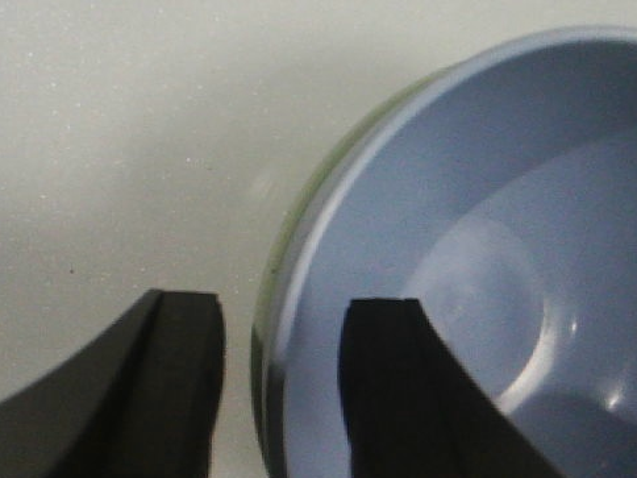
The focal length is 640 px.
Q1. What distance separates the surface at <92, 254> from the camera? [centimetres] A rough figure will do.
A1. It's 18 centimetres away.

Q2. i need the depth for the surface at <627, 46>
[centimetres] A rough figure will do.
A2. 13 centimetres from the camera.

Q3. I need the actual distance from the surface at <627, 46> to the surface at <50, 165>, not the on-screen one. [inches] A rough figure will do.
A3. Roughly 6 inches in a straight line.

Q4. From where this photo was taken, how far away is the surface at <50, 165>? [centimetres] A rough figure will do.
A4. About 18 centimetres.

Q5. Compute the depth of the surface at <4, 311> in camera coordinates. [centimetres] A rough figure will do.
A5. Maybe 18 centimetres.

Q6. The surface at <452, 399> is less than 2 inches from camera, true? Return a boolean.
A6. false

